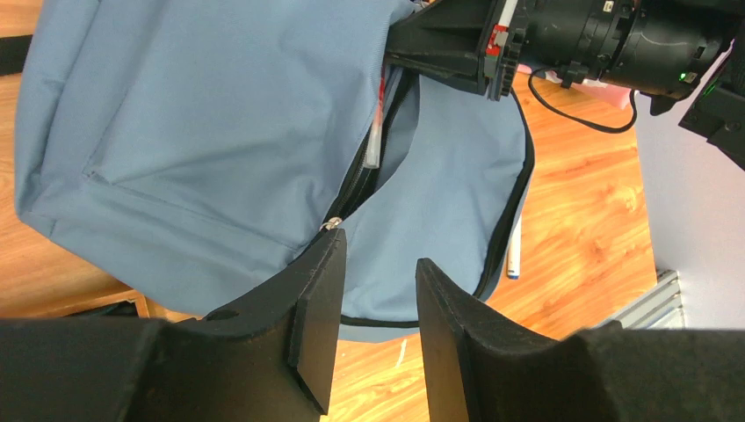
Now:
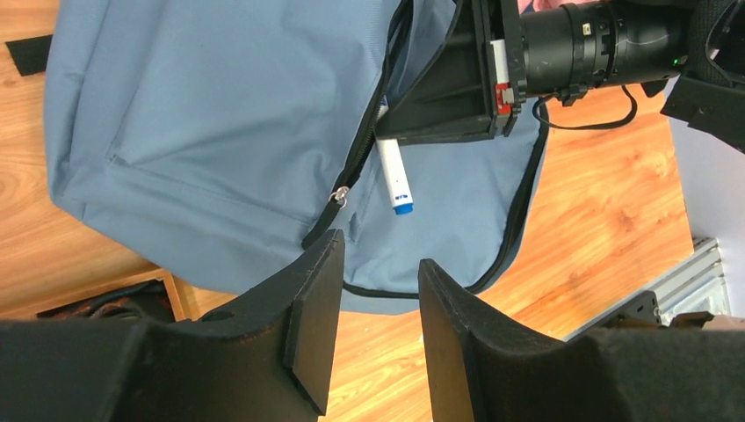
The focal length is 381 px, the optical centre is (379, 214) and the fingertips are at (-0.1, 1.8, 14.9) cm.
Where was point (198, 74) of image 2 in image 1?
[189, 91]
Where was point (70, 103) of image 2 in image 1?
[47, 112]
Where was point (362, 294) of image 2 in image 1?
[345, 323]
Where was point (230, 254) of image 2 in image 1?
[210, 277]
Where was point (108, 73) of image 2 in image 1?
[92, 83]
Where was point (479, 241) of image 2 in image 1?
[460, 269]
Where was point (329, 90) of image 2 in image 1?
[325, 115]
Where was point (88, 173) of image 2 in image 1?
[61, 188]
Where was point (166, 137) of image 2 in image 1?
[151, 156]
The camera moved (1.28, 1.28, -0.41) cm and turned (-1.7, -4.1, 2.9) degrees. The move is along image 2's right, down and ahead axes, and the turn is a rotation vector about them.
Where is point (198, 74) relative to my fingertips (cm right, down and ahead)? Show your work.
In image 1: (189, 91)
Lens distortion: small
Corrected for the turn = (189, 91) rotated by (1.7, 4.1, -2.9) degrees = (214, 92)
Parallax in y = 92 - 74 = 18 px
Pixels from centre = 92 - 214 = -122 px
Depth = (focal length × move down - pixels from centre × move ahead) / parallax = (381 × 1.28 - (-122) × (-0.41)) / 18 = (487.68 - 50.02) / 18 = 437.66 / 18 = 24.3 cm
Right of the camera ≈ -11.7 cm
Down from the camera ≈ -9.1 cm
From the fingertips = (right, down, depth) - fingertips = (-11.7, -9.1, 24.3) - (-0.1, 1.8, 14.9) = (-11.6, -10.9, 9.4) cm
Would the fingertips close on that exact spot? no
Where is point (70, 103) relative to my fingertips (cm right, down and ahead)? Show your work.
In image 1: (47, 112)
Lens distortion: small
Corrected for the turn = (47, 112) rotated by (1.7, 4.1, -2.9) degrees = (85, 121)
Parallax in y = 121 - 103 = 18 px
Pixels from centre = 121 - 214 = -93 px
Depth = (focal length × move down - pixels from centre × move ahead) / parallax = (381 × 1.28 - (-93) × (-0.41)) / 18 = (487.68 - 38.13) / 18 = 449.55 / 18 = 25.0 cm
Right of the camera ≈ -20.6 cm
Down from the camera ≈ -7.5 cm
From the fingertips = (right, down, depth) - fingertips = (-20.6, -7.5, 25.0) - (-0.1, 1.8, 14.9) = (-20.5, -9.3, 10.1) cm
Would the fingertips close on that exact spot? no
